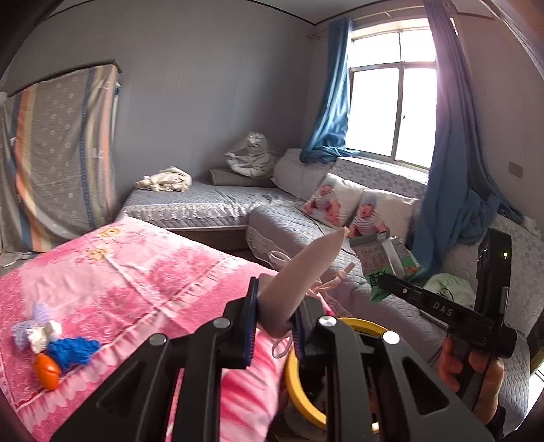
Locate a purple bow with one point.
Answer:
[37,323]

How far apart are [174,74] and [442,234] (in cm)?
267.3

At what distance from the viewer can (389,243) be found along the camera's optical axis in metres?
0.223

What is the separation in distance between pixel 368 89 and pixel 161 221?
2.359 m

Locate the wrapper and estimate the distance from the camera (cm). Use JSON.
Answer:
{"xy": [384, 262], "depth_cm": 22.1}

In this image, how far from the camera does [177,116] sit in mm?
1815

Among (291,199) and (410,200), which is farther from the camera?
(291,199)

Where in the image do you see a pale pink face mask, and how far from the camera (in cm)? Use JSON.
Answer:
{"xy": [306, 269], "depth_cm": 9.4}

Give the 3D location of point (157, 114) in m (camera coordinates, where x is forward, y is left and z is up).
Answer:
(1.696, 1.196, 1.219)

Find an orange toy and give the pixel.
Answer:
(46, 372)

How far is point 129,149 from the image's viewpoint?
5.503ft

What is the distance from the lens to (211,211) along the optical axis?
4.624 feet

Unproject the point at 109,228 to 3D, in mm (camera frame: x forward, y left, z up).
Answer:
(593, 593, 9)

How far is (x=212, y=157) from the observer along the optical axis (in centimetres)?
218.7

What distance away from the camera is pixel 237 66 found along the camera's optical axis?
6.078 ft

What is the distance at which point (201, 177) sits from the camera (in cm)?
221.1

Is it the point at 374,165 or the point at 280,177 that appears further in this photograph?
the point at 280,177

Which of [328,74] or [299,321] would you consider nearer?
[299,321]

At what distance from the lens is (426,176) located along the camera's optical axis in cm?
120.5

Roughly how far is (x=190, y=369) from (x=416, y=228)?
1252mm

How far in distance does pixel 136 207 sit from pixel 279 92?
84.29 inches

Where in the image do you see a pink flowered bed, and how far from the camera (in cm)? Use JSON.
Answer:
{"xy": [136, 272], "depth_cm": 42.2}
